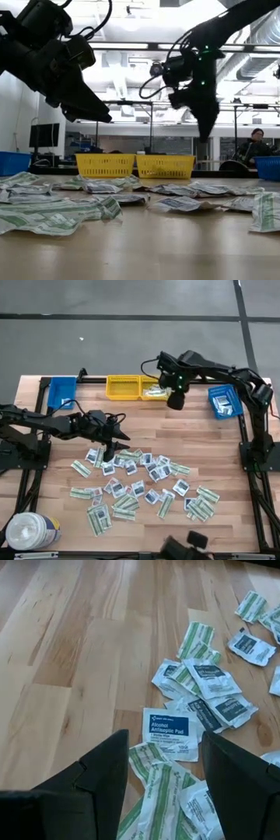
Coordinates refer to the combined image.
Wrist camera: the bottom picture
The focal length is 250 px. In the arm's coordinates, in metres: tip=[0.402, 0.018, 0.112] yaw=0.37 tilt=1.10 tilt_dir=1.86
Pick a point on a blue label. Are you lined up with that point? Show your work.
Blue label: at (166, 725)
Spot straight below the gripper: (139, 819)
Gap right in the picture ≈ 0.024 m
Gap up in the picture ≈ 0.085 m
Picture right, in the arm's axes = (cos(yaw), sin(yaw)) = (cos(0.37), sin(0.37)) = (0.932, 0.362)
Picture up, in the arm's axes = (-sin(yaw), cos(yaw)) = (-0.362, 0.932)
Move = gap right · picture right + gap up · picture up = 0.024 · (0.932, 0.362) + 0.085 · (-0.362, 0.932) = (-0.008, 0.088) m
New position = tip + move = (0.402, 0.018) + (-0.008, 0.088) = (0.394, 0.106) m
Distance to move = √((-0.008)² + 0.088²) = 0.088 m
Lined up (within 0.02 m)? 0.088 ≥ 0.02, so no
